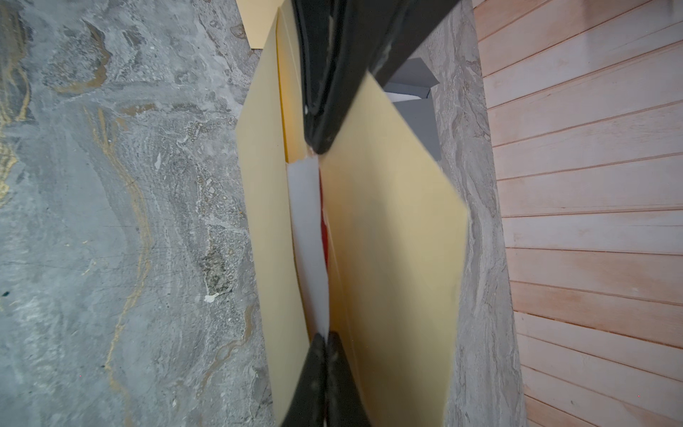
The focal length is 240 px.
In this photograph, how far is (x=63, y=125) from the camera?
161 millimetres

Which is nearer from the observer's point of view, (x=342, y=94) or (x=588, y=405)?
(x=342, y=94)

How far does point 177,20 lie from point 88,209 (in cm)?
15.9

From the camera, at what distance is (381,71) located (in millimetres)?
72

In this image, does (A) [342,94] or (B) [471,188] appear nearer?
(A) [342,94]

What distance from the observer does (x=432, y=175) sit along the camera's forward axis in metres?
0.065

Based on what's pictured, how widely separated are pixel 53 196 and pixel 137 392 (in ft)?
0.462

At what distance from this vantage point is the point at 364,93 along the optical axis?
7.6 cm

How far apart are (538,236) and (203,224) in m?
0.604

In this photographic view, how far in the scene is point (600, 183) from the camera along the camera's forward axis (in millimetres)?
408

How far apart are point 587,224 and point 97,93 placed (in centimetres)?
69.0

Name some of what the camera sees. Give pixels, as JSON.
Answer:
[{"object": "envelope", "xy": [391, 259]}]

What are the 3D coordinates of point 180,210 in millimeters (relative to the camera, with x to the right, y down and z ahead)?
(-121, 0, 195)

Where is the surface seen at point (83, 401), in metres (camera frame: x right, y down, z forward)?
(-0.164, 0.120, 0.159)

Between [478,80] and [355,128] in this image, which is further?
[478,80]

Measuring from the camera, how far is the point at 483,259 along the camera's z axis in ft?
1.493

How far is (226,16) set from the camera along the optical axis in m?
0.224

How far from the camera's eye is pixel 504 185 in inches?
20.26
